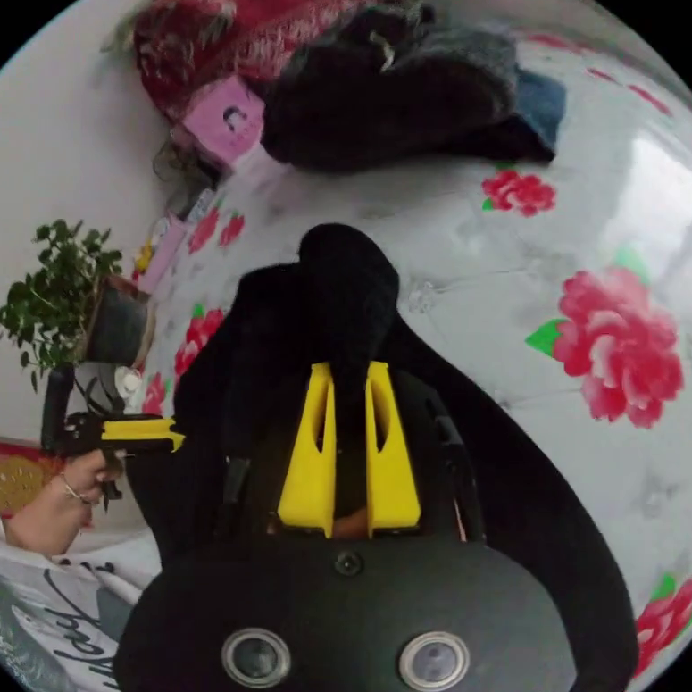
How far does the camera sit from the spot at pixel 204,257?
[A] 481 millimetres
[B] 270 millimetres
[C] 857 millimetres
A
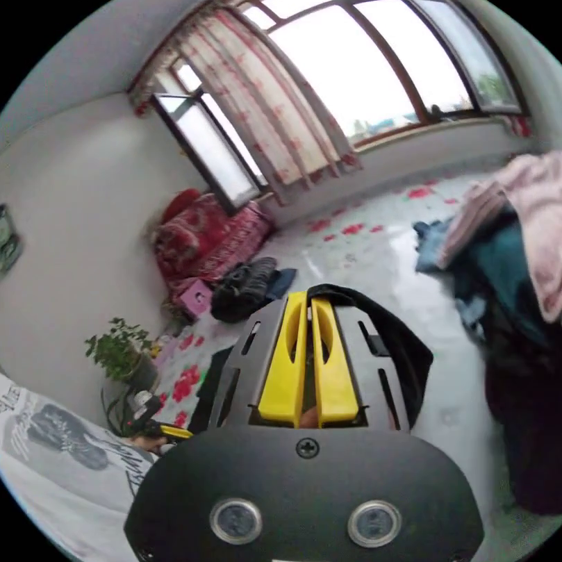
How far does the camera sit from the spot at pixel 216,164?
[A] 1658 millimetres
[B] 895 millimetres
A
